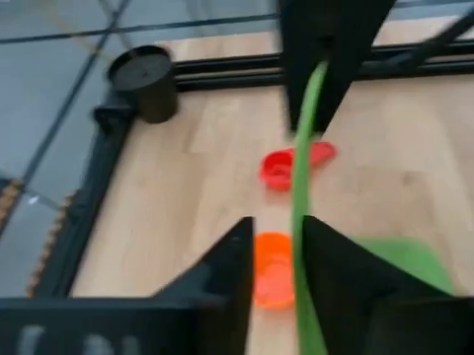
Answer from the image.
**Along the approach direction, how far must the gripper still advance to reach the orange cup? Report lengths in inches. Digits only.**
8.5

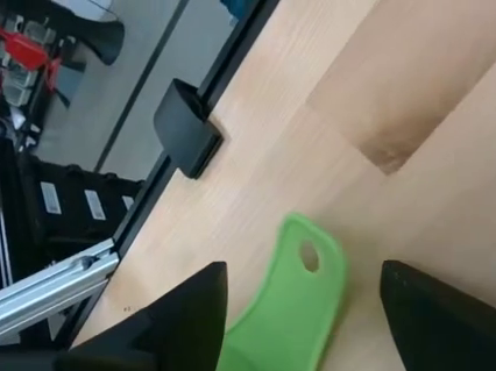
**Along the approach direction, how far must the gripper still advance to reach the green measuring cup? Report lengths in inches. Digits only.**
0.5

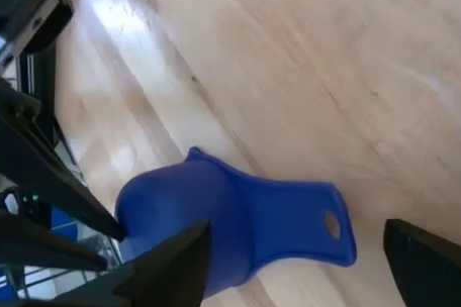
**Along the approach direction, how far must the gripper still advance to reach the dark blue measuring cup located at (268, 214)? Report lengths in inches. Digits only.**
1.1

